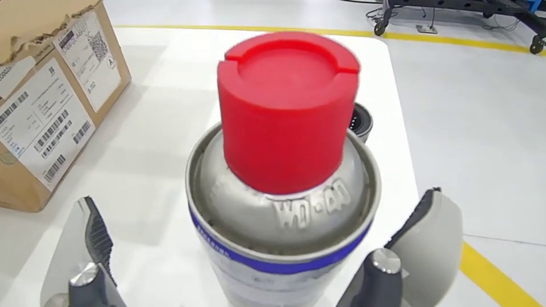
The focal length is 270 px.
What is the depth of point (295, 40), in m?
0.064
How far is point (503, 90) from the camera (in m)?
1.293
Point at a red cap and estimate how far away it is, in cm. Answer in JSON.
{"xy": [297, 110], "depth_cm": 5.2}
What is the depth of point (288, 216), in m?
0.075
